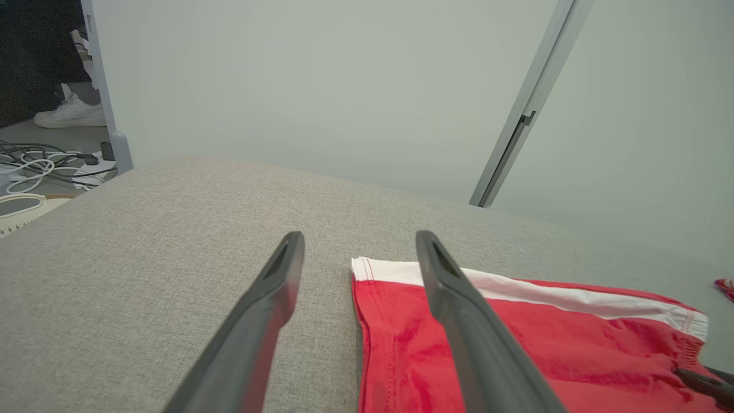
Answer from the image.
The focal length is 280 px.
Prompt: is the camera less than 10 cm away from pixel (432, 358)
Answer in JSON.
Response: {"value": false}

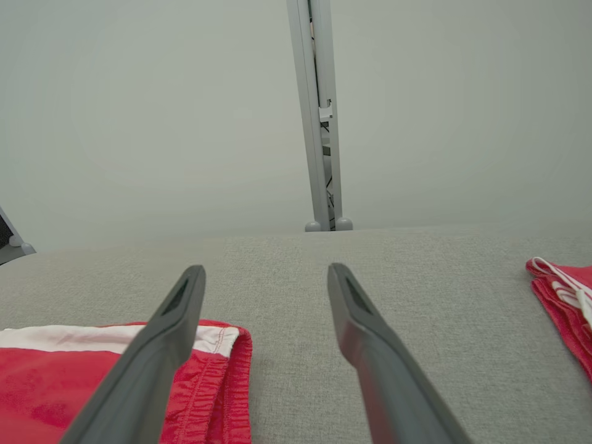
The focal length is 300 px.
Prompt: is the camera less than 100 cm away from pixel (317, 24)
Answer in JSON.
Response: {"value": true}

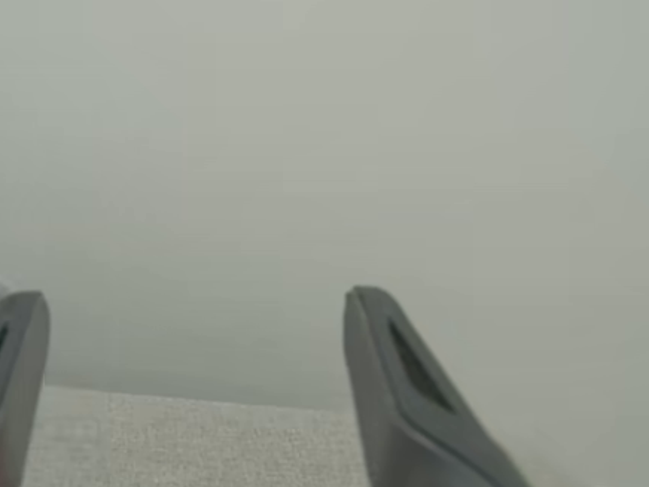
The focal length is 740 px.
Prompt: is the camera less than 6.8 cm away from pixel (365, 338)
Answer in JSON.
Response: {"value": false}

